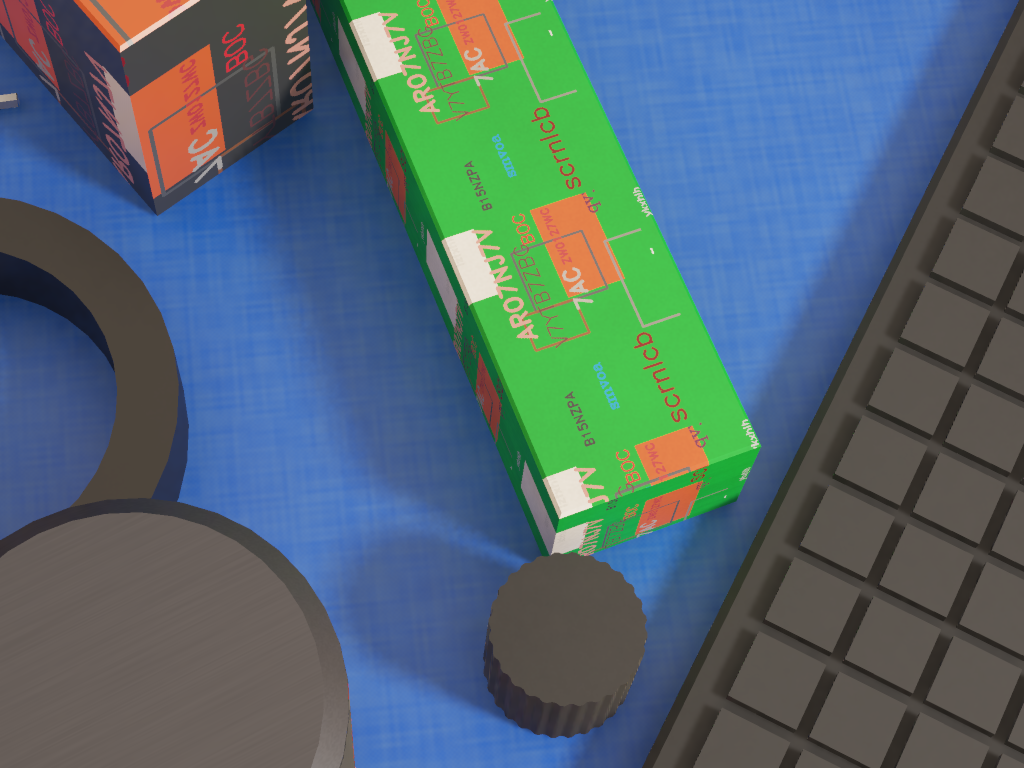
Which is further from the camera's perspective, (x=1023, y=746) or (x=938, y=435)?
(x=938, y=435)

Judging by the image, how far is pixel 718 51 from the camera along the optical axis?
1.706 ft

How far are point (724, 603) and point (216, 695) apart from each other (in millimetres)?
148

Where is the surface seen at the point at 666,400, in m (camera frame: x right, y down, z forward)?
(0.033, 0.004, 0.442)

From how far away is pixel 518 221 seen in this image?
0.457 metres

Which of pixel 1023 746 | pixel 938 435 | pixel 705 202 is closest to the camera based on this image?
pixel 1023 746

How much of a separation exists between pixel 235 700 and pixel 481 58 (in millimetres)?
189

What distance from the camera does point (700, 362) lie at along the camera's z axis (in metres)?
0.446

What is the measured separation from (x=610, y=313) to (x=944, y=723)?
113 millimetres

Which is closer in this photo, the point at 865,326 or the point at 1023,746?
the point at 1023,746

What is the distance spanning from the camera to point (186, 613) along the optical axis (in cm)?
34.3

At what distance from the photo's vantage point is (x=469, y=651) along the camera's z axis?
45.6 cm

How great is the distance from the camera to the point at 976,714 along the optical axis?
1.440 ft

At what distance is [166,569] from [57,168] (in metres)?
0.181

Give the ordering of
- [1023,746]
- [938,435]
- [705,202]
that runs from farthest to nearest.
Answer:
[705,202] > [938,435] > [1023,746]

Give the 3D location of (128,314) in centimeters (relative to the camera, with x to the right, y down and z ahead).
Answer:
(-8.5, -1.5, 45.7)

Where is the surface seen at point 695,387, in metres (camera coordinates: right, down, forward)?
(0.040, 0.001, 0.444)

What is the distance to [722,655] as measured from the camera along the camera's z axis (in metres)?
0.444

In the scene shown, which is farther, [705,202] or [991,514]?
[705,202]

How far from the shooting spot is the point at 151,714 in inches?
13.23

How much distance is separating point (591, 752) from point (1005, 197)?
0.539 feet

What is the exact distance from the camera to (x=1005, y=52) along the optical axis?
0.508 metres
